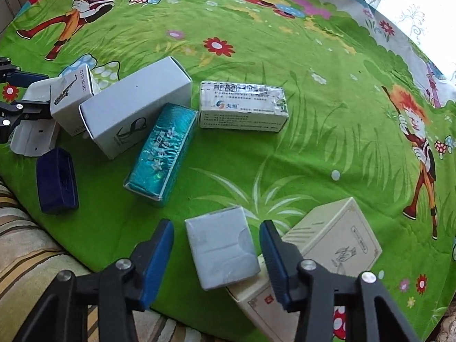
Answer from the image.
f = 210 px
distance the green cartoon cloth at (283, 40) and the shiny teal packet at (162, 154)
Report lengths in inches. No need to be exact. Approximately 9 in
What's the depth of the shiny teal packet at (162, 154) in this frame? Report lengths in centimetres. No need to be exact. Approximately 13 cm
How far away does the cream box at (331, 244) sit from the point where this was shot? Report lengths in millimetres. Approximately 106 mm
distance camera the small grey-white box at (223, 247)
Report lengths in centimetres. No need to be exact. Approximately 11 cm
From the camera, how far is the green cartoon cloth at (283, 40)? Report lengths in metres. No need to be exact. Approximately 0.24 m
